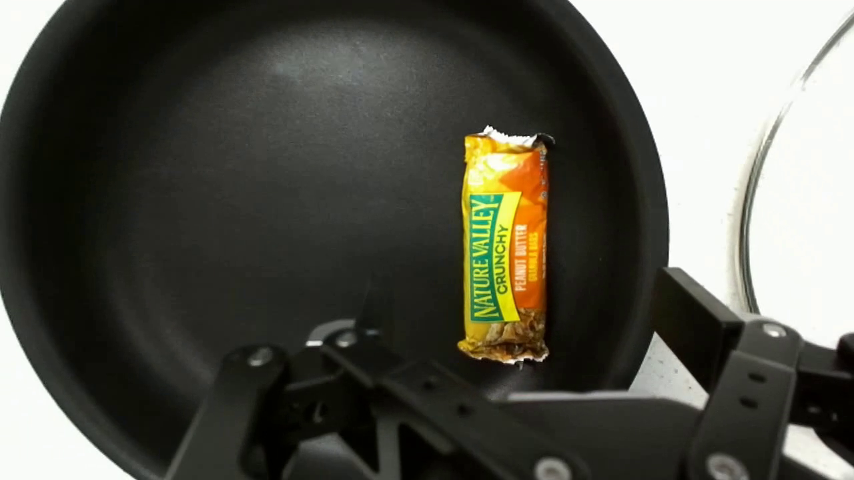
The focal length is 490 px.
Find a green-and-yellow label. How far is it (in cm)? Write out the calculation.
Position in the image: (494, 205)
Edges: (493, 321), (494, 194)
Apparent size = sqrt((494 - 493)^2 + (321 - 194)^2) = 127 px
Actual size ≈ 6.5 cm
Distance from the camera = focal length * actual size / apparent size = 490 * 6.5 / 127 = 25.1 cm
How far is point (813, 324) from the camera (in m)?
0.28
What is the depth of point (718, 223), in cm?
26.3
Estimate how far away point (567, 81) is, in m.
0.21
